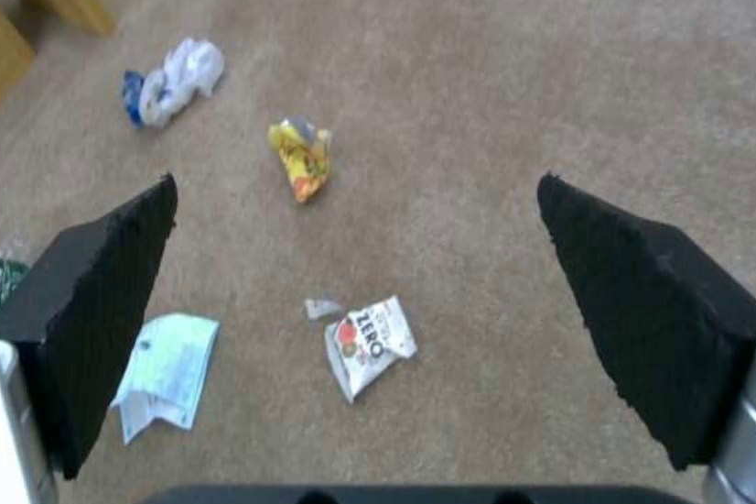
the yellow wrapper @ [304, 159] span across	0.060 m
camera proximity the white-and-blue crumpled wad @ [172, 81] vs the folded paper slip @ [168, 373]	the folded paper slip
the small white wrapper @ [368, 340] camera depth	0.403 m
